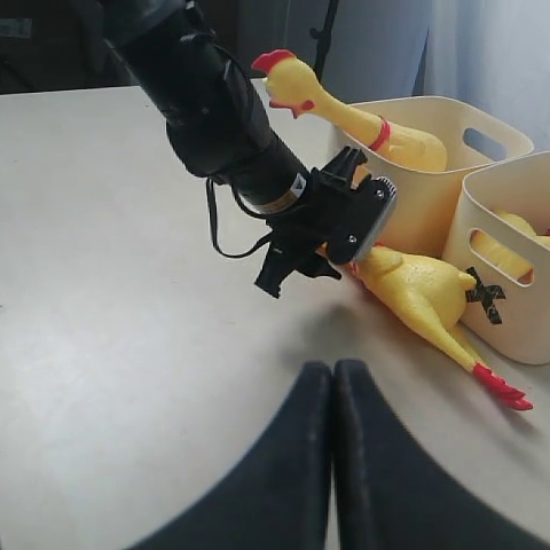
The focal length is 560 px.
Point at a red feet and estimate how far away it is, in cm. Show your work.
Pixel: (511, 395)
Edge pixels: (473, 370), (529, 408)
Apparent size = √((529 - 473)² + (408 - 370)²) = 68 px
True size ≈ 6.1 cm
Distance = focal length · true size / apparent size = 560 · 6.1 / 68 = 50.2 cm
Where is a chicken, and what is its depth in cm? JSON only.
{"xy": [295, 88], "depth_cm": 56.6}
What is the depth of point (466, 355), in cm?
50.8
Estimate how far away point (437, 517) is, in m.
0.06
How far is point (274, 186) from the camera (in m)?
0.44
